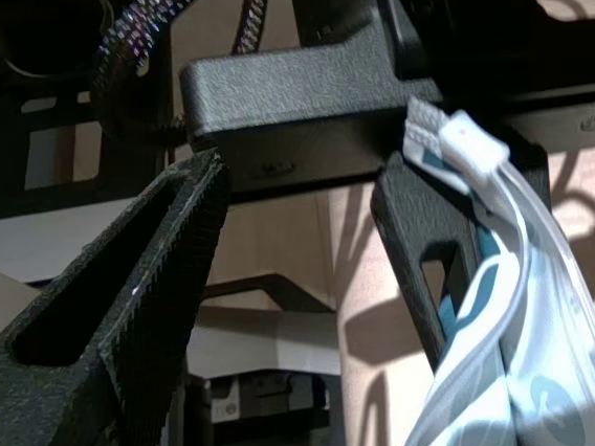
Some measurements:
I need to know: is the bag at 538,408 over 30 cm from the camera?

no

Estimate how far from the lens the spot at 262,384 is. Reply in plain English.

It's roughly 91.0 cm from the lens.

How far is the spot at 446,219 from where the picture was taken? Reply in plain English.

15.8 cm from the camera.

